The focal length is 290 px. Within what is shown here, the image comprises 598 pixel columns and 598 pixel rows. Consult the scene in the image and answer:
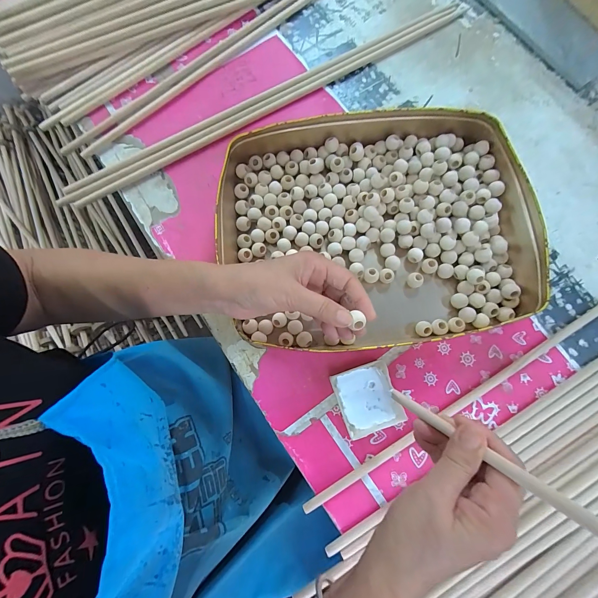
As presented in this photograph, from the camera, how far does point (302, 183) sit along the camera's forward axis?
15.83 inches

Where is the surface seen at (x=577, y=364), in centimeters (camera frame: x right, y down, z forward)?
(34.9, 8.1, 35.8)

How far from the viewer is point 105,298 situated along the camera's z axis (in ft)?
0.942

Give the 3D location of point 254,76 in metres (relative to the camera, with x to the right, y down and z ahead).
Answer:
(-0.069, -0.350, 0.449)

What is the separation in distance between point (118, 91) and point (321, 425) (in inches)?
22.82

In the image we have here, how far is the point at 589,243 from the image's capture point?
15.41 inches

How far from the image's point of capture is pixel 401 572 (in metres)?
0.194

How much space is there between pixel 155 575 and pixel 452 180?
488 mm

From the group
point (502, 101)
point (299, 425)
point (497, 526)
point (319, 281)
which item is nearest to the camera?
point (497, 526)

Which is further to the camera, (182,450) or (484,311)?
(484,311)

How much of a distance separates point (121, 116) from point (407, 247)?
18.66 inches

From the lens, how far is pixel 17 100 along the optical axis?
0.702 meters

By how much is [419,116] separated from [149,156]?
382 millimetres

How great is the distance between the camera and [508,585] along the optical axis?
300 millimetres

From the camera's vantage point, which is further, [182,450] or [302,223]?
[302,223]

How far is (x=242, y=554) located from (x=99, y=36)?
74.7 centimetres

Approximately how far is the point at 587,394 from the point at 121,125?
735 millimetres

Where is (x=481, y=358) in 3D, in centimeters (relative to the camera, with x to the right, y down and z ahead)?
(23.2, 7.6, 36.5)

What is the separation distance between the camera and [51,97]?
44.3 centimetres

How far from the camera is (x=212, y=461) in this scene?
1.108 feet

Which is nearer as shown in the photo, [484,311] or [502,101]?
[484,311]

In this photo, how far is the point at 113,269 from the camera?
0.923 feet

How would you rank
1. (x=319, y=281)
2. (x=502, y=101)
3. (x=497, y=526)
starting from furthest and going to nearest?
(x=502, y=101) > (x=319, y=281) > (x=497, y=526)
